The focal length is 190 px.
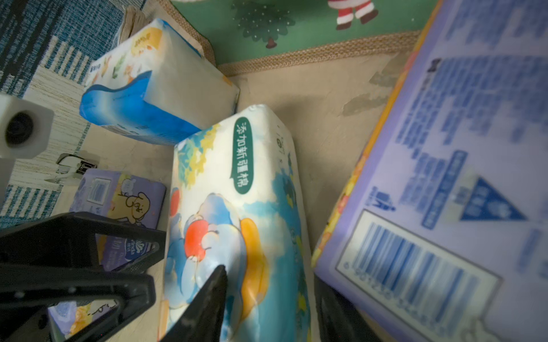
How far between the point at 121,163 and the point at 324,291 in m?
0.369

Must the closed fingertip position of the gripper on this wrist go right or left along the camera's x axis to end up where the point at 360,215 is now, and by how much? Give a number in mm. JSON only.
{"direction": "right", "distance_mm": 34}

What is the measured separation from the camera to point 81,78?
0.477 metres

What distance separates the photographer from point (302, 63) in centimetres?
17.6

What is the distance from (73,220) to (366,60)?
255mm

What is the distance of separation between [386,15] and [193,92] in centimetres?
15.3

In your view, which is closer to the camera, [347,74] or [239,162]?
[239,162]

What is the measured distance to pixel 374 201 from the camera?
7.3 cm

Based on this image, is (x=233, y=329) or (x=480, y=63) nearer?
(x=480, y=63)

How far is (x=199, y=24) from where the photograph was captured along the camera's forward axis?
0.191 m

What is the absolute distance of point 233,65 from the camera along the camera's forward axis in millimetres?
223

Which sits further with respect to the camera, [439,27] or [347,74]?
[347,74]

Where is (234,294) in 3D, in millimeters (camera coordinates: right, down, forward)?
(-19, 59, 98)

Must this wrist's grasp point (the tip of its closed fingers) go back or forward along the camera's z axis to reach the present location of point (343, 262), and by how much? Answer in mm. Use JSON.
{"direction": "back", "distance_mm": 22}

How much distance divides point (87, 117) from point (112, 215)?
9.5 centimetres

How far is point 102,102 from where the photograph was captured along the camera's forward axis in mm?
167

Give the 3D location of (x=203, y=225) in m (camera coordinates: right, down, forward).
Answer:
(-0.042, 0.033, 0.120)

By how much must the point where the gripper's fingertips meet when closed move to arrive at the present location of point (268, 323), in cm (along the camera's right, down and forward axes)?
(-0.2, 1.5, -0.7)

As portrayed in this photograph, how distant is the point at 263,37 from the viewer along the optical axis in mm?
181

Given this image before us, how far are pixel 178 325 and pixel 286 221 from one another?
0.066 m

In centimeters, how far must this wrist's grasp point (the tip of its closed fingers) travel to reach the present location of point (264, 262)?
0.8

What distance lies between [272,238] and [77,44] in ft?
2.170

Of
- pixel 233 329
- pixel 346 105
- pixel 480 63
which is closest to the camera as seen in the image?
pixel 480 63

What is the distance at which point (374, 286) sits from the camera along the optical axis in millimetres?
66

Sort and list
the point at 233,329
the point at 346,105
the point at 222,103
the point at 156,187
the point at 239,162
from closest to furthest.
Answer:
the point at 233,329
the point at 239,162
the point at 346,105
the point at 222,103
the point at 156,187

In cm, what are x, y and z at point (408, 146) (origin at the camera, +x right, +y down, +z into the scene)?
(5.1, -0.8, 7.1)

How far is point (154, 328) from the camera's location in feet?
0.619
